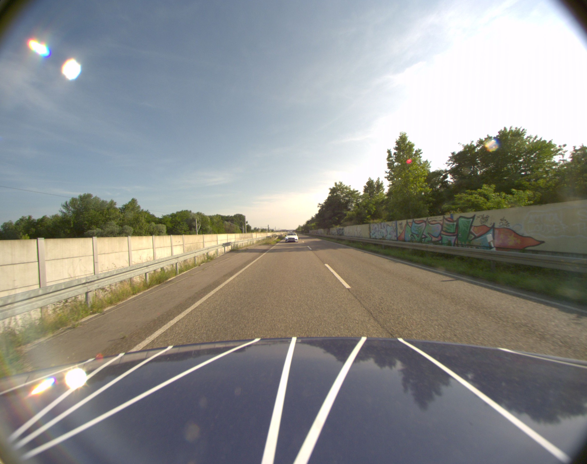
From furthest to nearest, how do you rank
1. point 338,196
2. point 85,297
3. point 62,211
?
point 62,211, point 338,196, point 85,297

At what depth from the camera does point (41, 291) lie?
9.22m

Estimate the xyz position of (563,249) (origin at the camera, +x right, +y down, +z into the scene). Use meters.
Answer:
(8.45, 0.47, 6.48)

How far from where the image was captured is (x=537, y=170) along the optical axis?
1932 centimetres

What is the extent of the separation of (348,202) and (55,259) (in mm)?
44900

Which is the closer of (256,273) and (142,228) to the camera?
(256,273)

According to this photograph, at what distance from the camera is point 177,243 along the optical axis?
20396mm

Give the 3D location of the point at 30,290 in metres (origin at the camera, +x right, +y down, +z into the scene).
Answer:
(-11.38, 2.40, 8.89)

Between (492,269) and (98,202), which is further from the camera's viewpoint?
(98,202)

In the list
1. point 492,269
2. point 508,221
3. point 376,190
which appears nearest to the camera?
point 492,269

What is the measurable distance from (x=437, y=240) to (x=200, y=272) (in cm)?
1300

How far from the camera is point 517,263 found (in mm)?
5699

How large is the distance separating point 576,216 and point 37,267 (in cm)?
2012

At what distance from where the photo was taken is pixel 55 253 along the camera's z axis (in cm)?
988

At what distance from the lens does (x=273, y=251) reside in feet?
57.9

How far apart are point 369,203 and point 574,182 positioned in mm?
29644

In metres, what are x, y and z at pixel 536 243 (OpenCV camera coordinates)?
(8.43, 0.33, 7.18)

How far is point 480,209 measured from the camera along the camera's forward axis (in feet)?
62.4

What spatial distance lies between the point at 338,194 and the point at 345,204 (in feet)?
11.4

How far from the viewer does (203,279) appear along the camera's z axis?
7528 mm

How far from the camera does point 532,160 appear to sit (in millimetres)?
23602

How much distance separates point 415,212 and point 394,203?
277 centimetres
